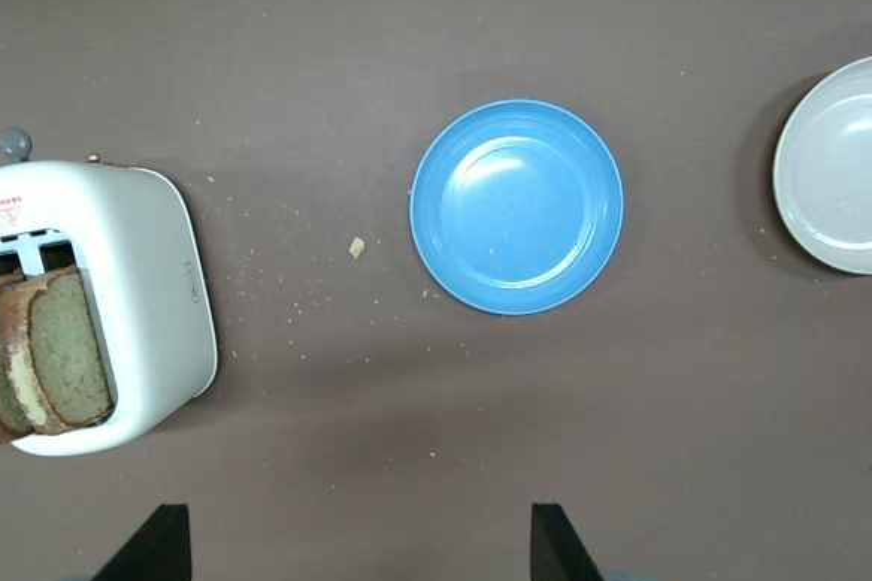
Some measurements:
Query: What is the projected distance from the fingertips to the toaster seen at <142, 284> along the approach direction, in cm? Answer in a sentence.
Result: Moving straight along its axis, the tool tip reaches the level of the toaster seen at <142, 284> after 28.5 cm.
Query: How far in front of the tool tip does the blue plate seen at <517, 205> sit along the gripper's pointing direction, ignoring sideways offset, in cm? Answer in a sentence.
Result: For the fingertips to be even with the blue plate seen at <517, 205>, the arm must advance 40.0 cm.
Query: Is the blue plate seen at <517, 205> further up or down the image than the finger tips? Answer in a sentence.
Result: The blue plate seen at <517, 205> is further up in the image.
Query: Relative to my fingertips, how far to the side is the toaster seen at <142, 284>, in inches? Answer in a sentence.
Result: The lateral shift required before the jaws line up with the toaster seen at <142, 284> is 7.4 in to the left.
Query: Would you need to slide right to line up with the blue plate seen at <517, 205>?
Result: Yep
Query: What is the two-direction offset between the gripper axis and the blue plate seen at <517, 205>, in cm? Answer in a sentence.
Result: It's 12.2 cm to the right and 11.6 cm up in the gripper's frame.
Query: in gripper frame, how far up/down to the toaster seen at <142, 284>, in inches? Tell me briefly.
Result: You'd move 1.9 in up.
